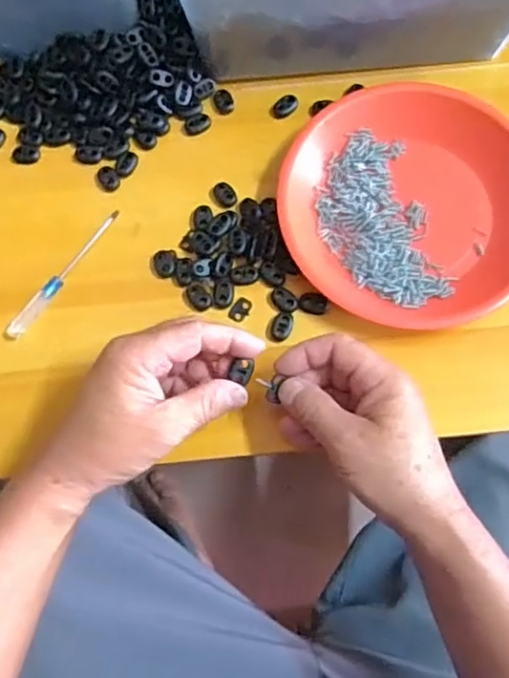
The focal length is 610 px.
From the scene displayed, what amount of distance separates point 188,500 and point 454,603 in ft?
1.975

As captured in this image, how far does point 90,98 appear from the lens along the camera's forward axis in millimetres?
490

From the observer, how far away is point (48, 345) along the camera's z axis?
1.495 feet

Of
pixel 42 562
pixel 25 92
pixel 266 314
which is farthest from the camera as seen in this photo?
pixel 25 92

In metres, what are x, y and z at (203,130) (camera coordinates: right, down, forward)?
(-0.041, -0.170, 0.495)

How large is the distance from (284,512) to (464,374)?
48.0 cm

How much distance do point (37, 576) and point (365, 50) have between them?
17.51 inches

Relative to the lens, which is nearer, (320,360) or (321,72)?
(320,360)

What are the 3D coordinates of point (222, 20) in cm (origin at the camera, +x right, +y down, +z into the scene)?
(-2.2, -22.6, 42.9)

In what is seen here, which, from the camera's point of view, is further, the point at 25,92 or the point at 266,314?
the point at 25,92

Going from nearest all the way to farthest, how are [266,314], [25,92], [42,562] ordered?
[42,562], [266,314], [25,92]

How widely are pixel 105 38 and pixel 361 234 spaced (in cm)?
25.9

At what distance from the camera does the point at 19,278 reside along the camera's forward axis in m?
0.470

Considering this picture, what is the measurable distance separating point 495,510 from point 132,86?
1.538 ft

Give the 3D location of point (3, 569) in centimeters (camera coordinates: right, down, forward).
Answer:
(-13.9, 12.8, 34.6)

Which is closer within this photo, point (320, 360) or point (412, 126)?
point (320, 360)

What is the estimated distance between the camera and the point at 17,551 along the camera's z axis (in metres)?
0.349

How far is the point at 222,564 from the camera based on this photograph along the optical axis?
88.6 cm

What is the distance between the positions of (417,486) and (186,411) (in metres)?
0.140

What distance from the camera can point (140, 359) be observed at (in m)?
0.357

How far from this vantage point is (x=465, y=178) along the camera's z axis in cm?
45.8

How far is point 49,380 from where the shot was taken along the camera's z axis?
0.439m

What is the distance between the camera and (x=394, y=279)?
0.437 metres
